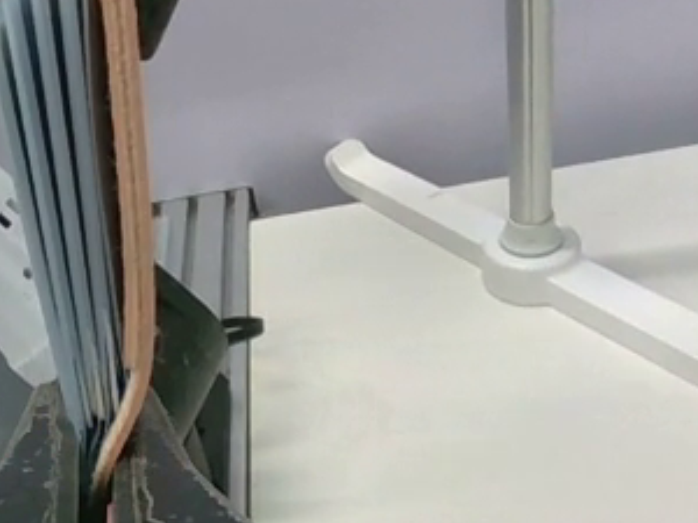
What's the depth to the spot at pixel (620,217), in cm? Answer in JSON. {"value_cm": 70.6}
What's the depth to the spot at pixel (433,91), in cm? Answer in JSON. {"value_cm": 76.4}
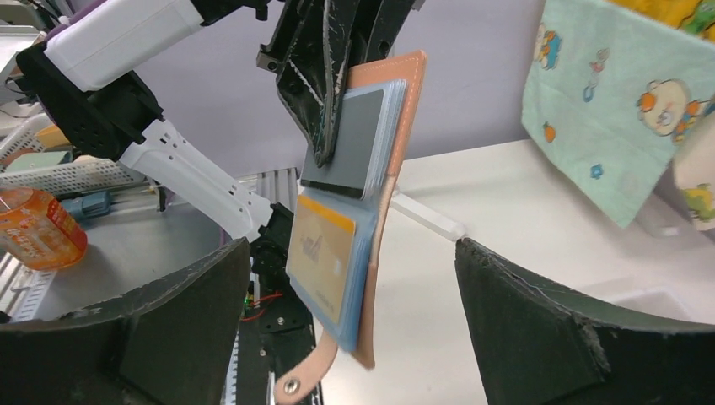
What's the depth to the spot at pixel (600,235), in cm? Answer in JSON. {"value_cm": 65.2}
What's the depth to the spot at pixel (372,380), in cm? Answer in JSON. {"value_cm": 50.2}
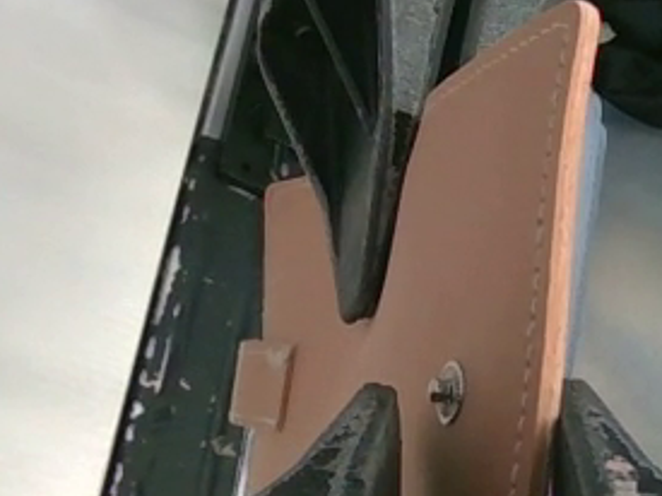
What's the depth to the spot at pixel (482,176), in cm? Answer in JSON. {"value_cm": 16.0}
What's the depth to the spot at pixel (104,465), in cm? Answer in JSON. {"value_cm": 50.9}
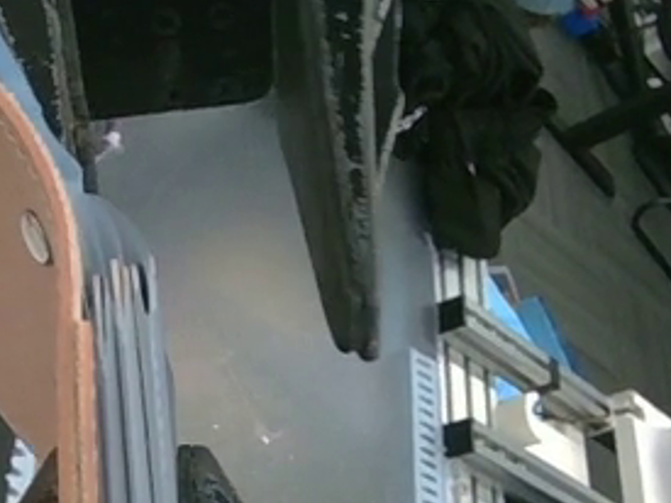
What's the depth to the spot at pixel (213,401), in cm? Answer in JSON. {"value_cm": 65.5}
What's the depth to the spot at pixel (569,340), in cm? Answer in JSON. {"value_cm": 329.9}
